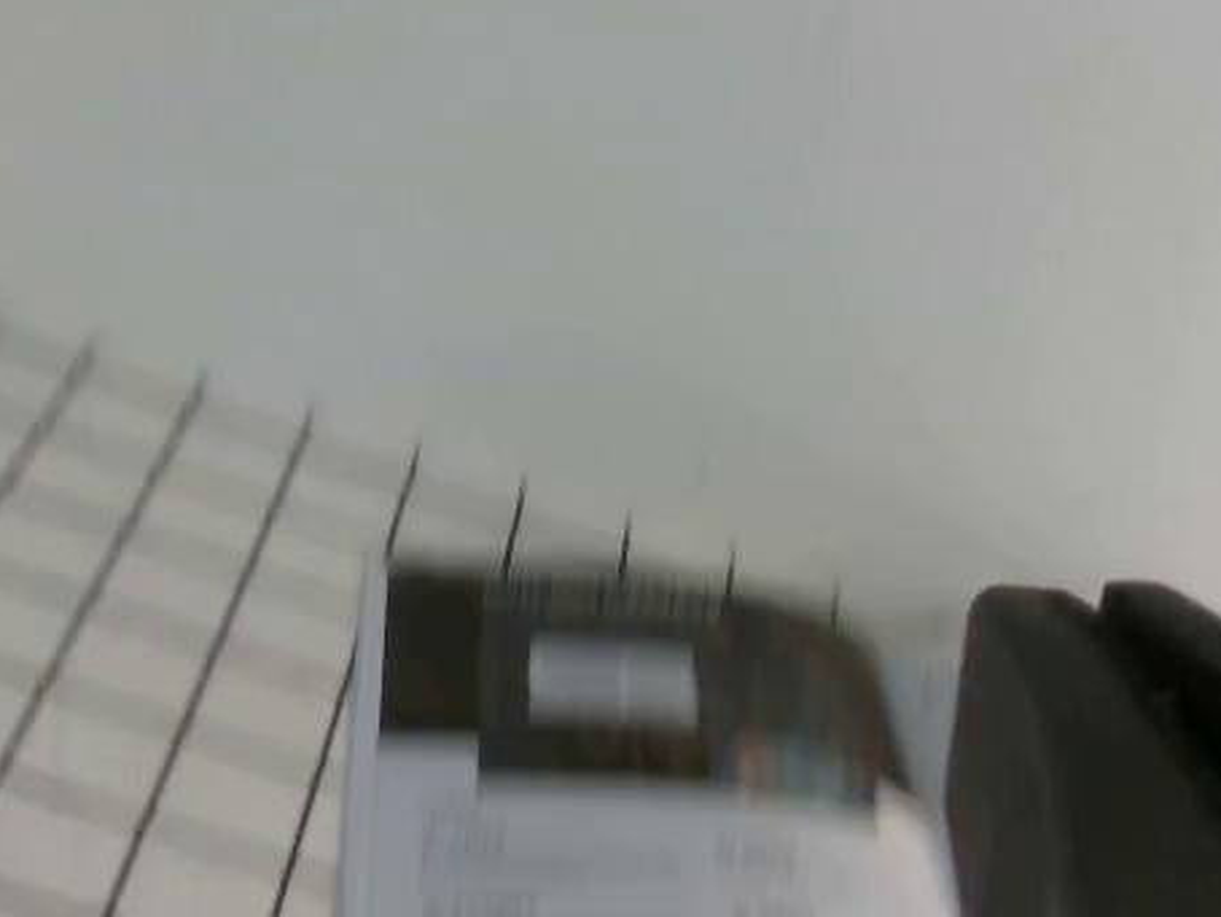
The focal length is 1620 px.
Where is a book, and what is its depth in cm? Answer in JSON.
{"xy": [587, 743], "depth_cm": 60.1}
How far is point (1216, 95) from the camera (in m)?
0.527
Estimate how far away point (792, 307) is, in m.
0.615
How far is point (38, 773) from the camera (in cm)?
54.0
